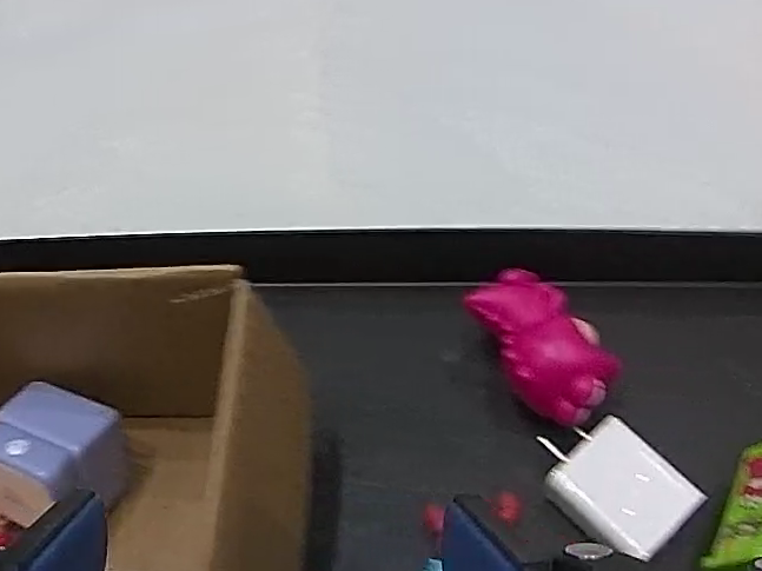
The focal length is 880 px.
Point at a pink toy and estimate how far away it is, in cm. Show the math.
Pixel: (541, 347)
Endpoints: (504, 377), (576, 316)
Size in pixels = √((576 - 504)² + (377 - 316)²) = 94 px
Physical size ≈ 3.5 cm
Depth = focal length · physical size / size in pixels = 880 · 3.5 / 94 = 32.8 cm
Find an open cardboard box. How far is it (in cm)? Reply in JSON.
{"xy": [246, 417], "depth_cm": 25.7}
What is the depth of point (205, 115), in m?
0.481
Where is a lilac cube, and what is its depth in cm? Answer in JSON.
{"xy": [46, 452], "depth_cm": 30.4}
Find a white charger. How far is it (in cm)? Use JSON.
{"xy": [622, 486], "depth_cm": 28.7}
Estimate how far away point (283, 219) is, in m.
0.425
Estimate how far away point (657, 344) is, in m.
0.332
